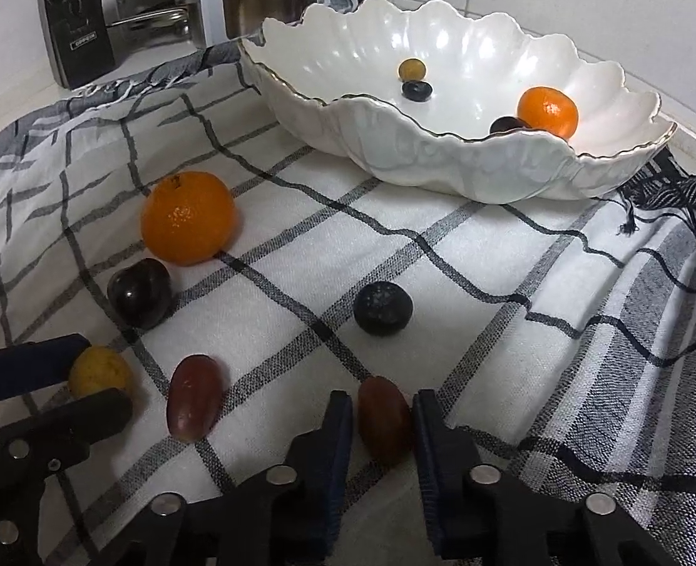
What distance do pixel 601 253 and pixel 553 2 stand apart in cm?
27.4

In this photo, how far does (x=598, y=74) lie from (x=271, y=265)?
0.988 feet

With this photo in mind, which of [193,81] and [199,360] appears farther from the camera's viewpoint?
[193,81]

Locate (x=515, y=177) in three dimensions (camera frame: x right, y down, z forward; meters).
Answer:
(0.068, -0.044, 0.145)

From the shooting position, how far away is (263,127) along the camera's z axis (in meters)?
0.262

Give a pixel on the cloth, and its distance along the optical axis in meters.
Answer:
(657, 318), 0.140 meters

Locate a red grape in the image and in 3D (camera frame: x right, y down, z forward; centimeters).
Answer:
(384,416), at (1.1, 4.1, 11.5)

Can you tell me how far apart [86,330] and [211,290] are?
68mm

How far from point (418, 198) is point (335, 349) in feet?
0.329

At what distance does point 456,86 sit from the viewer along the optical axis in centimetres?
29.5

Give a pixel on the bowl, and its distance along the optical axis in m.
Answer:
(439, 155), 0.145 m

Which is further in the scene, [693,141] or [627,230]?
[693,141]

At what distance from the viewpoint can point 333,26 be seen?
28.1 centimetres

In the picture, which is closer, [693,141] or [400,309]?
[400,309]

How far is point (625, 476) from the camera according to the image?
91 mm

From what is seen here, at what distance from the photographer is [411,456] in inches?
4.62

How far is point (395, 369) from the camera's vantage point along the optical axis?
0.140m

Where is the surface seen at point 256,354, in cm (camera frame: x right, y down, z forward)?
(-3.6, 2.8, 14.6)

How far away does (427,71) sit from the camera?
30.3 centimetres

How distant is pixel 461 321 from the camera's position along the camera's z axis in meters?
0.151
